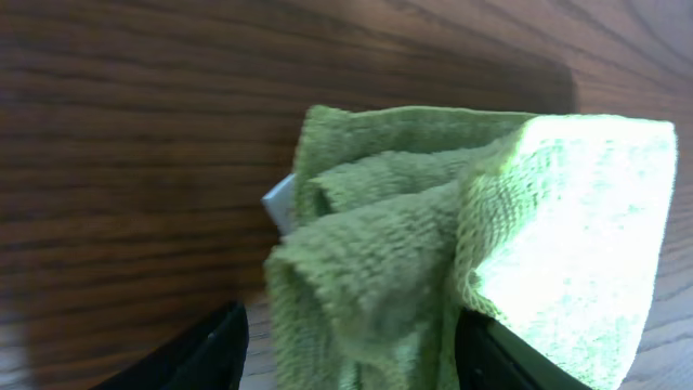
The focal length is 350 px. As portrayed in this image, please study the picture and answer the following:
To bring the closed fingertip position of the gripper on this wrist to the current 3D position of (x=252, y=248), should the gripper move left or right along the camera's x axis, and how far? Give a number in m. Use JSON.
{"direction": "left", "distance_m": 0.026}

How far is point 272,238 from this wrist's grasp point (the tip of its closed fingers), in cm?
3.1

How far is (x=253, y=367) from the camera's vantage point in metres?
0.100

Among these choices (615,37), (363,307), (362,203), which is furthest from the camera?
(615,37)

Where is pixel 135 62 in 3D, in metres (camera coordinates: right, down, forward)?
(-0.051, -0.032, 0.083)

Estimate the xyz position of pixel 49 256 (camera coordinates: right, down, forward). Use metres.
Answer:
(-0.066, 0.013, 0.077)

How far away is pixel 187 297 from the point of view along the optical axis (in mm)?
91

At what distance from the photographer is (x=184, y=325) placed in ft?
0.299

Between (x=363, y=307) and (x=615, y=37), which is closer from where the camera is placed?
(x=363, y=307)

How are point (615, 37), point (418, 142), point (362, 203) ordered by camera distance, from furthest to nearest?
1. point (615, 37)
2. point (418, 142)
3. point (362, 203)

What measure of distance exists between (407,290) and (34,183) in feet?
0.276

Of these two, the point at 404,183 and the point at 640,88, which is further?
the point at 640,88

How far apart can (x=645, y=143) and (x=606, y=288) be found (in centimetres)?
5.3

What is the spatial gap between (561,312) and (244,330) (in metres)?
0.103

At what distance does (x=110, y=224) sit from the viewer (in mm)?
82

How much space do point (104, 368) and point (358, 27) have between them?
11.6cm

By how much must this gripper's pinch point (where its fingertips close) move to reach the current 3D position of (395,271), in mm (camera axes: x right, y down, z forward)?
(11, -18, -20)

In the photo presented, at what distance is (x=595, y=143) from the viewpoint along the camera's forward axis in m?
0.105

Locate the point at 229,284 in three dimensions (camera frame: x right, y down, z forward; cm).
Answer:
(-3.3, 2.4, 9.6)

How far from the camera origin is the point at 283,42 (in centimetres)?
10.0

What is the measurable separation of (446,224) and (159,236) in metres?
0.070

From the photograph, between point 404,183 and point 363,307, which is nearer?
point 363,307

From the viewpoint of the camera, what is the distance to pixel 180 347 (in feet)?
0.219

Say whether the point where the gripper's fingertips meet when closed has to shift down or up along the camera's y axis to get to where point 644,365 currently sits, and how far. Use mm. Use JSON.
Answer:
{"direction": "down", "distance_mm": 77}

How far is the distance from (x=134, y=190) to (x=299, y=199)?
0.040 metres

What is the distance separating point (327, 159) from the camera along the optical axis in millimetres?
96

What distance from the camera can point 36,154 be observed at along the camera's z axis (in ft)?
0.246
